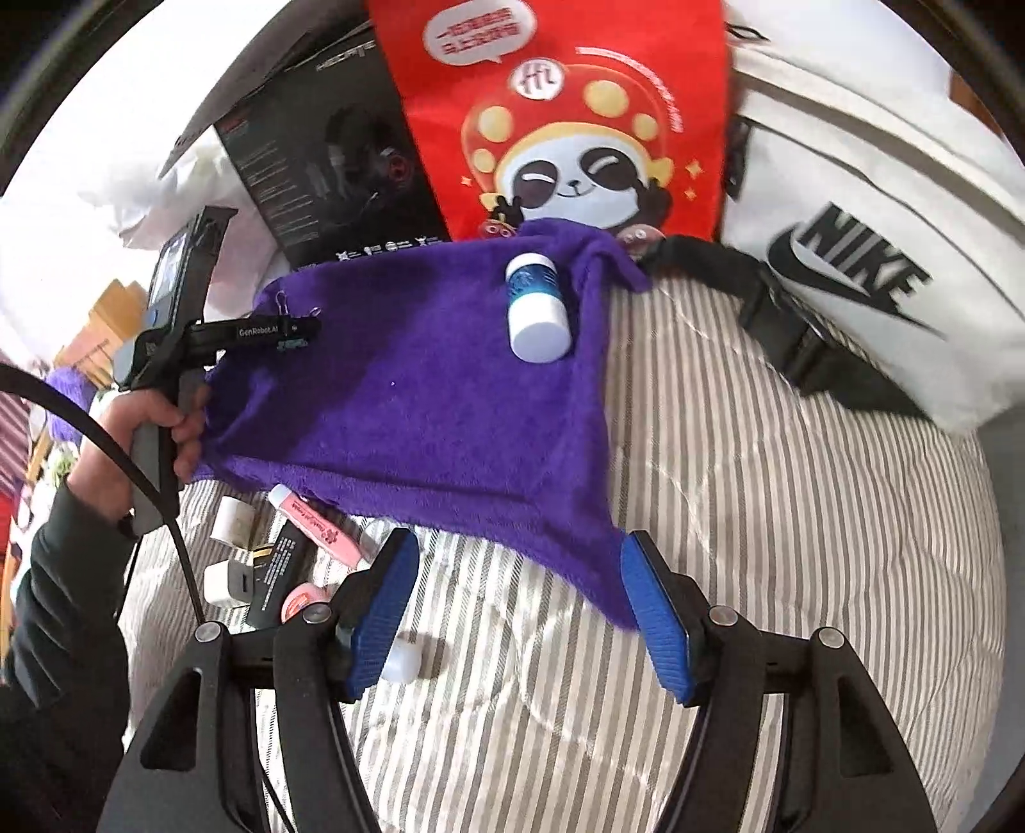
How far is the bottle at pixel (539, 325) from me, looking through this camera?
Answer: 21.7 cm
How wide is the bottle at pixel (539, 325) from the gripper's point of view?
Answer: 3.4 cm
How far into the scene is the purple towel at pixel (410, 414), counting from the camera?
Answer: 24.3 cm
